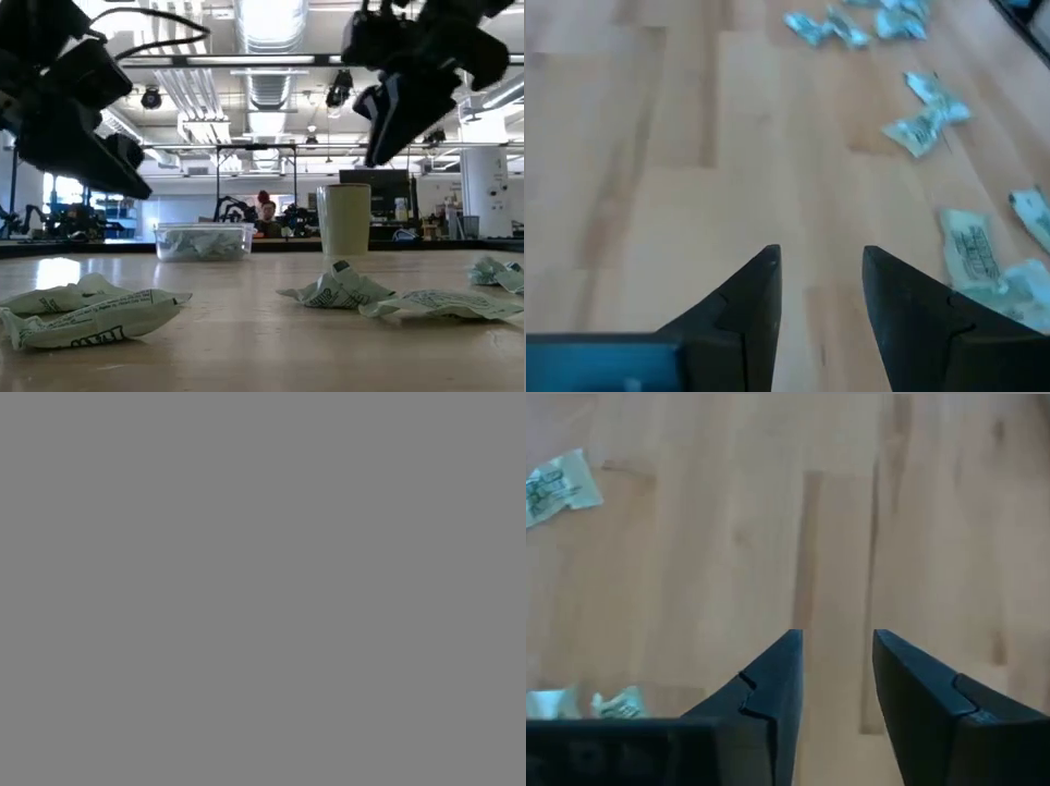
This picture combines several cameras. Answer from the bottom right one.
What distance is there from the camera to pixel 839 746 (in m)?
0.197

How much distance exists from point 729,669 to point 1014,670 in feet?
0.555

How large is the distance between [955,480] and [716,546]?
15.6cm

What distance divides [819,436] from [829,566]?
8.5 centimetres

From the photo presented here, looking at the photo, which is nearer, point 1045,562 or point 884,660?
point 884,660

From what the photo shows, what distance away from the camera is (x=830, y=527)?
215mm

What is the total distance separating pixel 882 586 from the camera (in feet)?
0.689

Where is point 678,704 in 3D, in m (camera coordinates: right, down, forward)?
(-0.060, 0.063, 0.199)

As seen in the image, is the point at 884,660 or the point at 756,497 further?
the point at 756,497

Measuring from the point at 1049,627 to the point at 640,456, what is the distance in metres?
0.271

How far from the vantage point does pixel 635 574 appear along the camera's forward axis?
0.208 meters

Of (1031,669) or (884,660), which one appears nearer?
(884,660)

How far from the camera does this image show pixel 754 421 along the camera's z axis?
22.3cm

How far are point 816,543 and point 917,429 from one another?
0.103 meters

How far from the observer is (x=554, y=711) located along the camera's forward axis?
0.631ft

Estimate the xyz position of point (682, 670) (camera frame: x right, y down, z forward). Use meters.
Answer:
(-0.058, 0.044, 0.202)

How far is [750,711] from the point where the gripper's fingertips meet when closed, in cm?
5.4

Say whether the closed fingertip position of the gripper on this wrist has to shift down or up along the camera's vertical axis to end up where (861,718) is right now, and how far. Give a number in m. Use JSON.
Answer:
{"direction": "down", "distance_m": 0.055}

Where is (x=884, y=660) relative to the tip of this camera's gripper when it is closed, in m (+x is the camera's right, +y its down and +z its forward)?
(0.008, 0.001, -0.015)

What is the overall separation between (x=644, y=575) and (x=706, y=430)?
0.096 meters

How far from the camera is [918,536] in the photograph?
215 mm

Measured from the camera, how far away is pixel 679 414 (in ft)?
0.730

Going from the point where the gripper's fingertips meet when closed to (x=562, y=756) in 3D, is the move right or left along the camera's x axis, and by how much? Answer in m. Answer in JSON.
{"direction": "left", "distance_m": 0.040}

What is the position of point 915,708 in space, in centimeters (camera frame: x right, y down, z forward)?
(2.8, 2.6, 7.5)

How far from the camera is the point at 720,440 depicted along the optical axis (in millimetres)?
221
